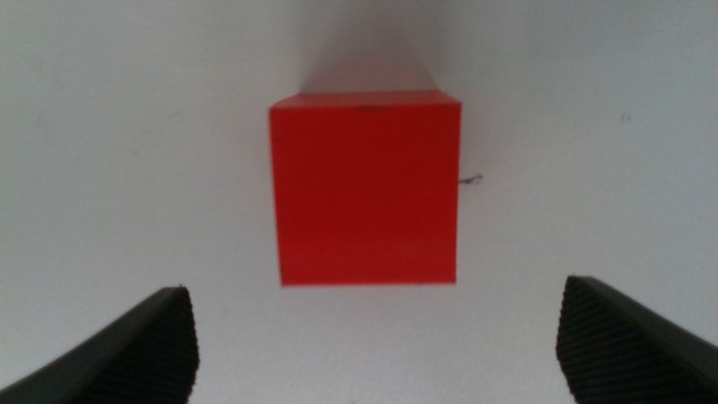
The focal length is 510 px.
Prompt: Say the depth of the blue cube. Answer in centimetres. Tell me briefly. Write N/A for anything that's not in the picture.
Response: N/A

Prompt: What depth does the camera see point (x=452, y=208) at? Answer in centimetres. Tell me briefly.
Response: The camera sees point (x=452, y=208) at a depth of 13.5 cm.

Prompt: Can you see the red cube?
Response: yep

